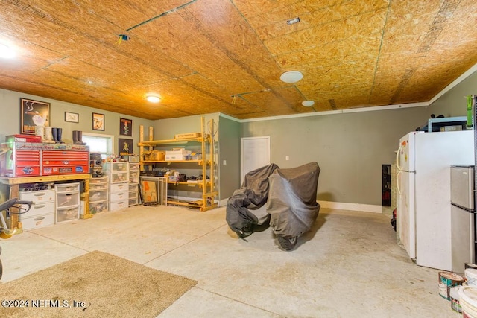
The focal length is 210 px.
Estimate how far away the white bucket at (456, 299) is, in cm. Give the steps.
Opposite edges: (455, 286), (458, 312)
Actual span ≈ 22.2 cm
Span in the image = √((458 - 455)² + (312 - 286)²) = 26 px
Depth = focal length × actual span / span in the image = 210 × 22.2 / 26 = 179.3 cm
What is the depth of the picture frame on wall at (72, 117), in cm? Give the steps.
Opposite edges: (64, 117), (79, 117)
Actual span ≈ 34.3 cm
Span in the image = 79 - 64 = 15 px
Depth = focal length × actual span / span in the image = 210 × 34.3 / 15 = 480.2 cm
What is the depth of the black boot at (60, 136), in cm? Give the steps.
Opposite edges: (59, 128), (60, 142)
Actual span ≈ 30.6 cm
Span in the image = √((60 - 59)² + (142 - 128)²) = 14 px
Depth = focal length × actual span / span in the image = 210 × 30.6 / 14 = 459.0 cm
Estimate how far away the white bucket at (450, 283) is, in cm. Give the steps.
Opposite edges: (449, 271), (449, 300)
Actual span ≈ 25.7 cm
Span in the image = 300 - 271 = 29 px
Depth = focal length × actual span / span in the image = 210 × 25.7 / 29 = 186.1 cm
